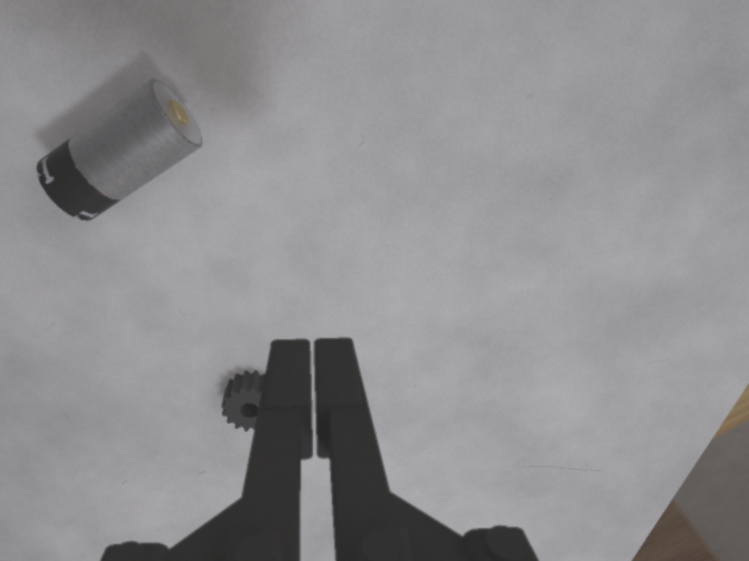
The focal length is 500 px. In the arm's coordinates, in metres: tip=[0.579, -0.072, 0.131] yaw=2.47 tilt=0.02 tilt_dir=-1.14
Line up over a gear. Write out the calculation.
Gear: pixel (239, 396)
Spot straight below the gripper: (312, 206)
Offset right in the image ~ -0.034 m
Offset up in the image ~ -0.082 m
Image right, in the arm's axes = (cos(yaw), sin(yaw)) = (cos(2.47), sin(2.47)) = (-0.783, 0.622)
Image up, in the arm's axes = (-sin(yaw), cos(yaw)) = (-0.622, -0.783)
Move = offset right * image right + offset up * image up = -0.034 * (-0.783, 0.622) + (-0.082) * (-0.622, -0.783) = (0.078, 0.043) m
New position = tip + move = (0.579, -0.072) + (0.078, 0.043) = (0.657, -0.029) m
Distance to move = sqrt(0.078**2 + 0.043**2) = 0.089 m
Lined up before moving (within 0.02 m)? 0.089 >= 0.02, so no
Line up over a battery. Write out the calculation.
Battery: pixel (119, 152)
Spot straight below the gripper: (312, 206)
Offset right in the image ~ -0.061 m
Offset up in the image ~ 0.029 m
Image right, in the arm's axes = (cos(yaw), sin(yaw)) = (cos(2.47), sin(2.47)) = (-0.783, 0.622)
Image up, in the arm's axes = (-sin(yaw), cos(yaw)) = (-0.622, -0.783)
Move = offset right * image right + offset up * image up = -0.061 * (-0.783, 0.622) + 0.029 * (-0.622, -0.783) = (0.030, -0.061) m
New position = tip + move = (0.579, -0.072) + (0.030, -0.061) = (0.609, -0.133) m
Distance to move = sqrt(0.030**2 + (-0.061)**2) = 0.068 m
Lined up before moving (within 0.02 m)? 0.068 >= 0.02, so no
